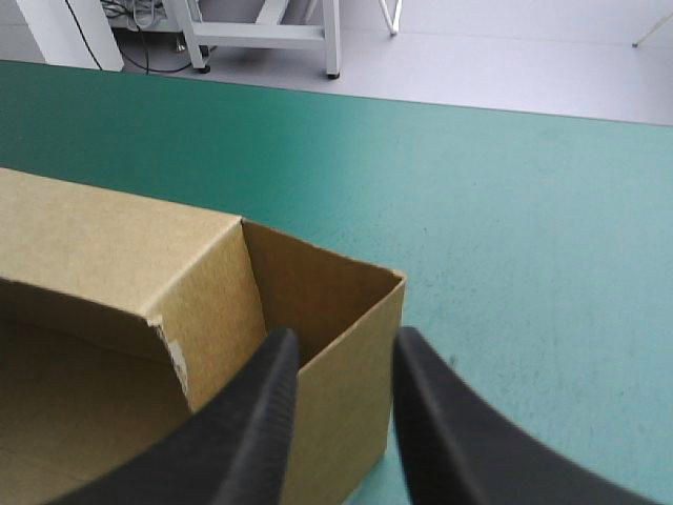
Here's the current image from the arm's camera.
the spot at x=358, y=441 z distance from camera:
0.337 metres
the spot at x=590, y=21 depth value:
2.212 metres
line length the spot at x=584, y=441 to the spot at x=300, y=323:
0.233 metres
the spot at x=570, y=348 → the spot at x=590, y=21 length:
2.200 metres
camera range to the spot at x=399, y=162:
0.603 metres
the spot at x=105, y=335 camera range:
0.419 metres
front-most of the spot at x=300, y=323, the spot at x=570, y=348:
The spot at x=300, y=323
